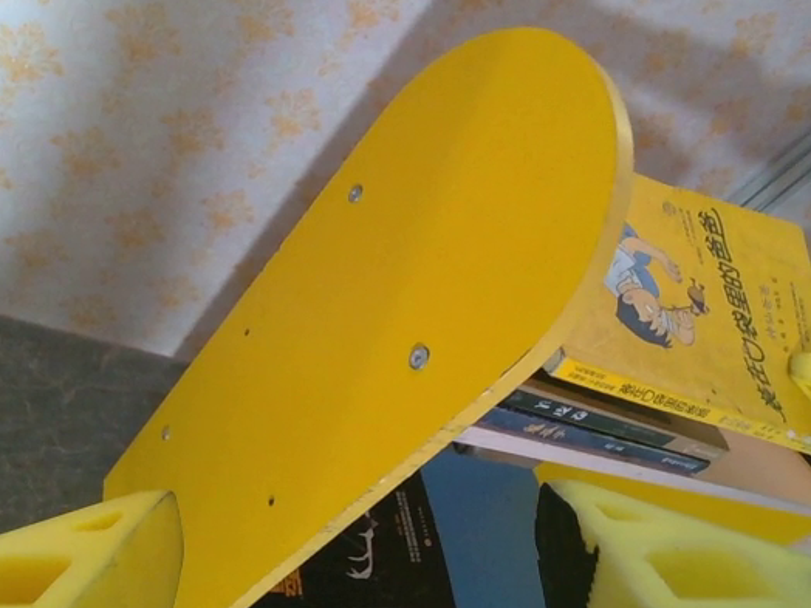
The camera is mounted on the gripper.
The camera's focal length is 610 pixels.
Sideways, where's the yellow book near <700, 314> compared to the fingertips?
17.7cm right
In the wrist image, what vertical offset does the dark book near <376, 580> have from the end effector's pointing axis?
32.4cm down
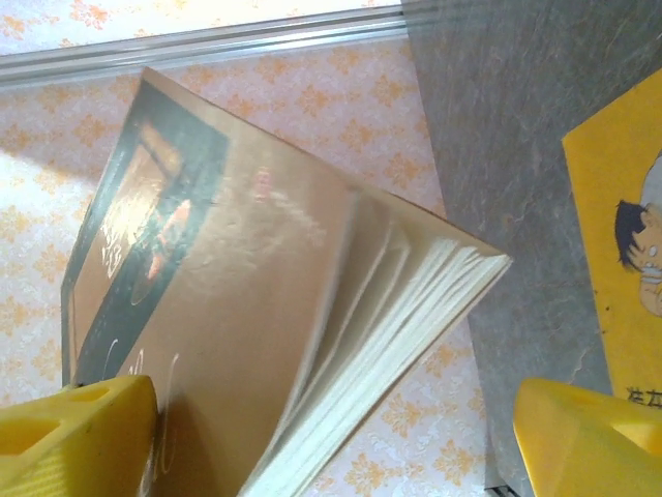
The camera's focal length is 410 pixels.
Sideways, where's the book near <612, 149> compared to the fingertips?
13.9cm right
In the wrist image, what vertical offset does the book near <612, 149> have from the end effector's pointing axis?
2.7cm up
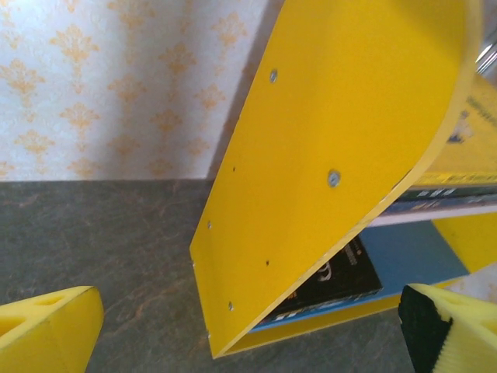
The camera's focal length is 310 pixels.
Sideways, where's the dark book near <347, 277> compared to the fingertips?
14.3cm right
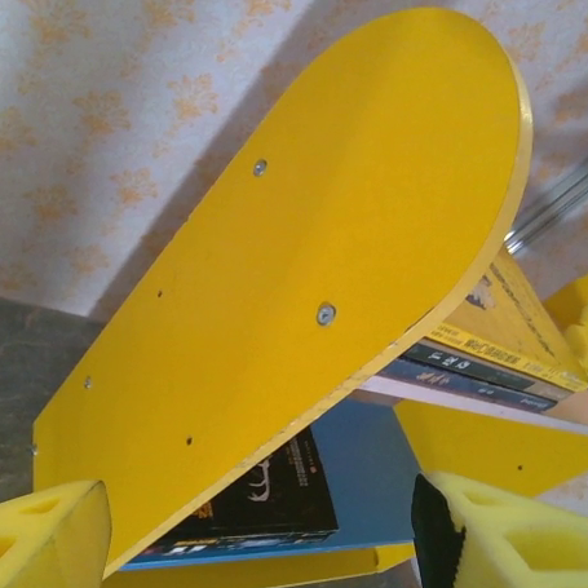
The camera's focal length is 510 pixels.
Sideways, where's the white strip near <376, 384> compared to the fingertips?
5.5cm right
